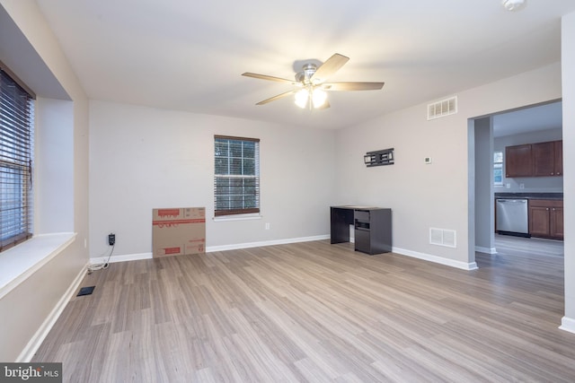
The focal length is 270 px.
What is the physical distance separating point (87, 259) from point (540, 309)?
511 cm

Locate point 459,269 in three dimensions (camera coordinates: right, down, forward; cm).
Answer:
(227, 103, 350)

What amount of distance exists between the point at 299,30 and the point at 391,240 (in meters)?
3.60

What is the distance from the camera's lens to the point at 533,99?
2889 mm

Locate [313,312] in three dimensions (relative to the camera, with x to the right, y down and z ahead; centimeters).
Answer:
(22, 106, 231)

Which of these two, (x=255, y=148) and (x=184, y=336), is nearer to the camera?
(x=184, y=336)

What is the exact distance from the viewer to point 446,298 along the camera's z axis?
2.58 meters

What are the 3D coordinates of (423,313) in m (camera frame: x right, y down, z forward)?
(1.16, 1.04, 2.26)

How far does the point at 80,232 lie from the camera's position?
3.17 metres

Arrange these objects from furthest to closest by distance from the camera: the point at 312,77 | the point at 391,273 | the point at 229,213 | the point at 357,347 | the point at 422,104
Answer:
the point at 229,213 → the point at 422,104 → the point at 391,273 → the point at 312,77 → the point at 357,347

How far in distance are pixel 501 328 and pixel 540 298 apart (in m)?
0.99

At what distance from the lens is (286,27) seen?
82.7 inches

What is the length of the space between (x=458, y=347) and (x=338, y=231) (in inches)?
137

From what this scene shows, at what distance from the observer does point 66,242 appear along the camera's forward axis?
2.45m

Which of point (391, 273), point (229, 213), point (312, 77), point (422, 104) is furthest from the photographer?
point (229, 213)

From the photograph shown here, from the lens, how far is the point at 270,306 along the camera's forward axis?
2.44 meters

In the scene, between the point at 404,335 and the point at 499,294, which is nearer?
the point at 404,335

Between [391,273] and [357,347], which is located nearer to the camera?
[357,347]

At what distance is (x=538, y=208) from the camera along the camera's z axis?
5543 mm

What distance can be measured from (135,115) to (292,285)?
3433 mm

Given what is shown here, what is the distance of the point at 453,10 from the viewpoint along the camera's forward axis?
6.30ft

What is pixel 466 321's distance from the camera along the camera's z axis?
6.95 ft

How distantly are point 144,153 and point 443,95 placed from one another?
4463 mm
